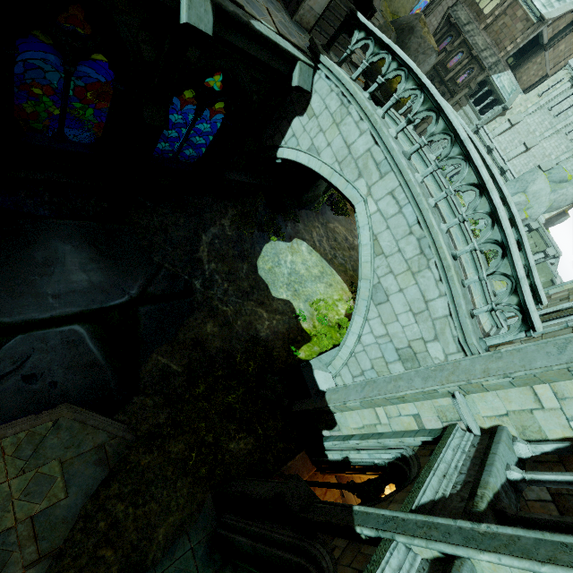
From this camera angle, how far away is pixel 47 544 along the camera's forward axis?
5.53m

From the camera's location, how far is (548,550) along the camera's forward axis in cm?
306

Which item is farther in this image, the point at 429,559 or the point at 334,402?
the point at 334,402

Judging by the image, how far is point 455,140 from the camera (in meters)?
6.27

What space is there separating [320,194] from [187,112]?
19835 mm

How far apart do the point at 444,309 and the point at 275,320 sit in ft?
20.8

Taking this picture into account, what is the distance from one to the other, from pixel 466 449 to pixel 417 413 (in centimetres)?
143

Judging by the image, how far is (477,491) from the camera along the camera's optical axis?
4395mm

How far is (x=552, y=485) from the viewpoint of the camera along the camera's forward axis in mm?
4539

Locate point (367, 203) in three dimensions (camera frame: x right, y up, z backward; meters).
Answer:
(2.15, 2.20, -7.59)

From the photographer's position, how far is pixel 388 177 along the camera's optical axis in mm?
7156

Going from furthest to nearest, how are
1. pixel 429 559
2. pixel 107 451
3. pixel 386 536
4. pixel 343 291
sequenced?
pixel 343 291 > pixel 107 451 > pixel 386 536 > pixel 429 559

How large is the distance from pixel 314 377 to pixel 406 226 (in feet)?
17.0

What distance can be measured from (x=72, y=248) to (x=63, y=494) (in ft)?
19.9

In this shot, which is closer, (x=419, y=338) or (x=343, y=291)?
(x=419, y=338)

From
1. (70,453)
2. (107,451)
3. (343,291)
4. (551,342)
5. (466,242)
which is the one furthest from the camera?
(343,291)

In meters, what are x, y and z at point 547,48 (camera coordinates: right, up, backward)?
(29.92, 27.25, -32.84)

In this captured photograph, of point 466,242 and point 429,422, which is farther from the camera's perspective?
point 466,242

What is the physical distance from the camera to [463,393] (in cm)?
632

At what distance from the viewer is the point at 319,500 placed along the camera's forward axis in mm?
5629

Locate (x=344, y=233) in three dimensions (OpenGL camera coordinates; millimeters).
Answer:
(3644, 3361, -18078)

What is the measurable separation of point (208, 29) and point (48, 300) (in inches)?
288

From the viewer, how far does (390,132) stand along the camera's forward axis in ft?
23.2
